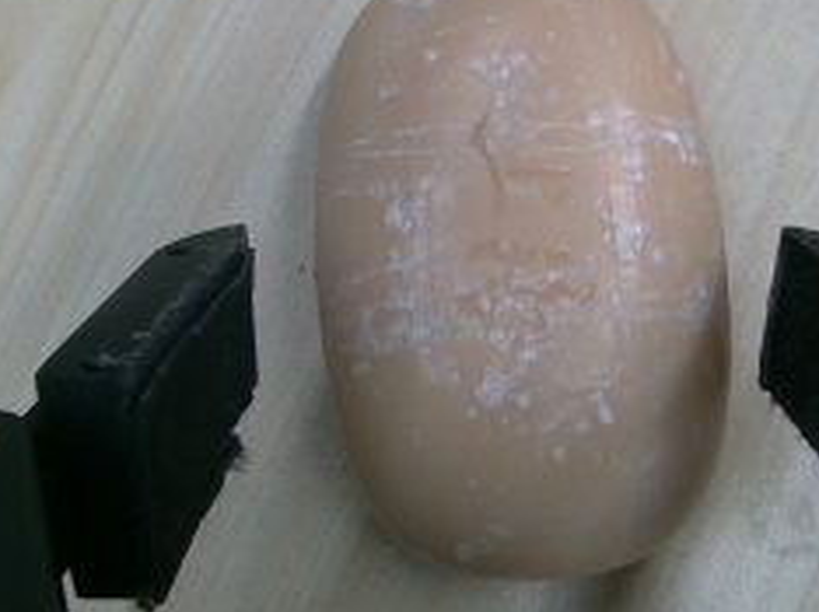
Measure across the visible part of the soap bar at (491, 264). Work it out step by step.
Actual span ≈ 5.6 cm
Edge pixels: (316, 264), (722, 264)
Span in the image = 722 - 316 = 406 px
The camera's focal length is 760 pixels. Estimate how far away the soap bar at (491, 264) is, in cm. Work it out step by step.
Depth = focal length · actual span / span in the image = 760 · 5.6 / 406 = 10.5 cm
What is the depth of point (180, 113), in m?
0.14
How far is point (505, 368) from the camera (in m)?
0.10
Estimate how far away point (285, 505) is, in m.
0.12
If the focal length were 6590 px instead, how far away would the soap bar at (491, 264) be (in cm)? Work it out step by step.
Depth = focal length · actual span / span in the image = 6590 · 5.6 / 406 = 90.9 cm
